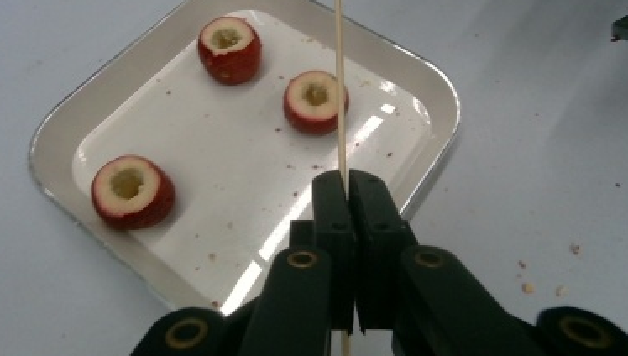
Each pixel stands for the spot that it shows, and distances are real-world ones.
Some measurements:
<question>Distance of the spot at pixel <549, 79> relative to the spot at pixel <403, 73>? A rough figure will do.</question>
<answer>roughly 0.08 meters</answer>
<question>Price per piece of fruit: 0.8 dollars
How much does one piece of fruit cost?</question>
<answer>One piece of fruit costs 0.8 dollars.</answer>
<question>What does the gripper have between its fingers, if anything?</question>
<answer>A thin wooden stick</answer>
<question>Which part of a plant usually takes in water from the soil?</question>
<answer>The roots</answer>
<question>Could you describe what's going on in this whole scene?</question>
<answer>A black gripper holds a thin wooden stick above a pale surface. Beneath it is a white tray with three red, apple-like fruits whose tops are cut off and centers hollowed out. Small crumbs or bits are scattered on the tray and the surface nearby.</answer>
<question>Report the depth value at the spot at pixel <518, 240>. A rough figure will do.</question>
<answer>roughly 0.16 meters</answer>
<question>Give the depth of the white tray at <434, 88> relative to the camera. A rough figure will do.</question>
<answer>roughly 0.17 meters</answer>
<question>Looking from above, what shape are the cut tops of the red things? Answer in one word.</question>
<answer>Round</answer>
